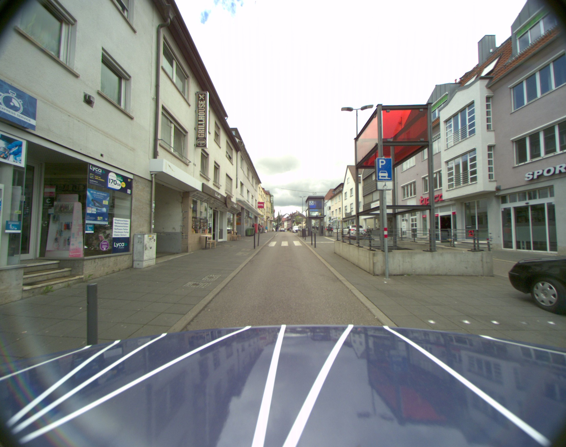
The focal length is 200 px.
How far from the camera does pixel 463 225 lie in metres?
14.1

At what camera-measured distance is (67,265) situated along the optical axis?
15.1ft

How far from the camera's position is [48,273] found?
14.5 feet

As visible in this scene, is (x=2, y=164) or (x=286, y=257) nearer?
(x=2, y=164)

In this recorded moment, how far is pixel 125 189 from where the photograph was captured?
19.3ft

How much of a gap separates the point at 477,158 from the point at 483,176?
48.2 inches

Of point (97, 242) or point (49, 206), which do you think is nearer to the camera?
point (49, 206)

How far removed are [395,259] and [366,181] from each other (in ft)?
95.1

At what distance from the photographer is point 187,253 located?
9.58m

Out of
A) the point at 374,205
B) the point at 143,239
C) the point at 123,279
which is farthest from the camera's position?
the point at 374,205

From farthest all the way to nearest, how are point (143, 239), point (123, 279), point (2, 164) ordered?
1. point (143, 239)
2. point (123, 279)
3. point (2, 164)

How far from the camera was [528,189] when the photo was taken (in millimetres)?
10194

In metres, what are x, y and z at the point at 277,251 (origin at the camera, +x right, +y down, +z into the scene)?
(-0.39, 1.57, 11.93)

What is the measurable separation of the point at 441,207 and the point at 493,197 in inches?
171

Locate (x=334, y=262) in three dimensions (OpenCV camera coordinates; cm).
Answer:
(211, 154, 836)

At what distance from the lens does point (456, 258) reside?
18.0ft

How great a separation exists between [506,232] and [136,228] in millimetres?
18626

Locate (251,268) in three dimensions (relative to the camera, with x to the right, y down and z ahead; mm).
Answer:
(-1246, 1648, 7671)

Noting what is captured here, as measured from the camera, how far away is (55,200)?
16.0 feet

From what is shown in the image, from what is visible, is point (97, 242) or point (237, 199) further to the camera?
point (237, 199)

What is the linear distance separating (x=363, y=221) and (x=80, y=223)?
1430 inches

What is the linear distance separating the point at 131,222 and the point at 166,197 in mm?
3857

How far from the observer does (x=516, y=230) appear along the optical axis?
11145mm
